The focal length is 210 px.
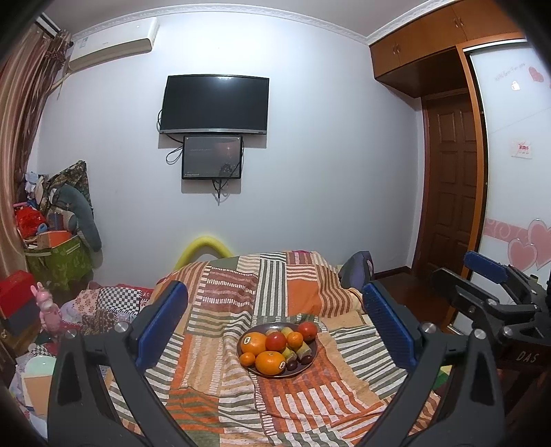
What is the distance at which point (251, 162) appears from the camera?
4.699 ft

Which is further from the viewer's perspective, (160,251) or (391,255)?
(391,255)

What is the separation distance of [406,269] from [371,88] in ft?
6.584

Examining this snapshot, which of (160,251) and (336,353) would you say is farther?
(160,251)

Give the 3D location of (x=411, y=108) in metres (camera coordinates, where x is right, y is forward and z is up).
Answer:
(1.498, 1.749, 1.260)

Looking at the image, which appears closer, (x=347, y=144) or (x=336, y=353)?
(x=336, y=353)

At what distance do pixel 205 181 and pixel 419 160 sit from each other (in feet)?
7.085

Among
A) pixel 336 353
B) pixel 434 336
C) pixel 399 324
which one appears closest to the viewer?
pixel 434 336

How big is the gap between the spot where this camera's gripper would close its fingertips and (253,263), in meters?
0.695

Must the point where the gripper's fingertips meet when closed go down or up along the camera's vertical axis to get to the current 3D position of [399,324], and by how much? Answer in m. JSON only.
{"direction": "down", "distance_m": 0.020}

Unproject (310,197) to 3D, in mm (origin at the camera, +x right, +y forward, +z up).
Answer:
(266, 1606, 184)

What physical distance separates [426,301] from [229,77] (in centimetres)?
251.0

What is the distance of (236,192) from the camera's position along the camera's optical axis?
4.745ft

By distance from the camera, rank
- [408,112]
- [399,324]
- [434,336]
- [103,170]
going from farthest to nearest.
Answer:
[408,112]
[103,170]
[399,324]
[434,336]

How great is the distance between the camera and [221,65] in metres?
1.214

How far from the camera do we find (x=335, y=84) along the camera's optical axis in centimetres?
147.3

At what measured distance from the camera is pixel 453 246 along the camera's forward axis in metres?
1.511

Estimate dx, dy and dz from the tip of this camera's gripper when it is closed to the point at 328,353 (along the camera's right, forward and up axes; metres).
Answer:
(0.125, 0.289, -0.278)

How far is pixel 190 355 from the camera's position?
1.323ft

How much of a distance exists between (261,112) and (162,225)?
3.408 feet

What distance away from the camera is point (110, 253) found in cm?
124.4

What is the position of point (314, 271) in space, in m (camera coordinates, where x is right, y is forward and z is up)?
(0.150, 0.811, -0.197)

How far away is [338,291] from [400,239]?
5.554 feet

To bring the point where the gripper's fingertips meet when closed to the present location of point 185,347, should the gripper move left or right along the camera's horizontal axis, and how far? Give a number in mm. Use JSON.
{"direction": "left", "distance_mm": 227}

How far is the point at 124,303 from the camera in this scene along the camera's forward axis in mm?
701

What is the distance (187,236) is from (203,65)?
4.185 ft

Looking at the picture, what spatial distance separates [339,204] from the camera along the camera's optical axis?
1.690 meters
